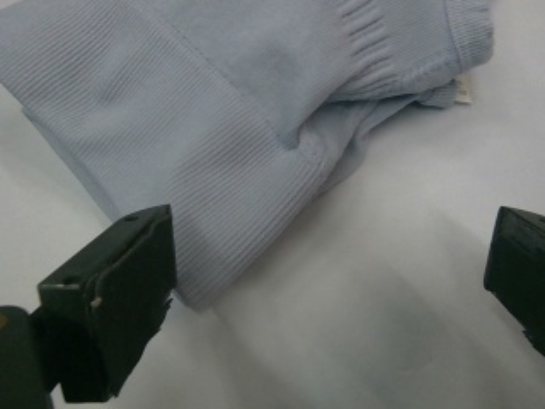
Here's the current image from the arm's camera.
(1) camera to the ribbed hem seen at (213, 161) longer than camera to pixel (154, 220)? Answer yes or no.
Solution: Yes.
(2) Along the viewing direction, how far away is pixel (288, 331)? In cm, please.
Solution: Approximately 11.4 cm.
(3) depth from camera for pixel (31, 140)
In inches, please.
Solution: Approximately 6.5 in.
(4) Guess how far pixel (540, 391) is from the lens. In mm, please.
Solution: Approximately 100 mm.
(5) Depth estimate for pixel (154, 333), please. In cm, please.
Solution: Approximately 8.2 cm.
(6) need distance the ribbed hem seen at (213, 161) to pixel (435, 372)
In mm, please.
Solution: Approximately 95 mm.
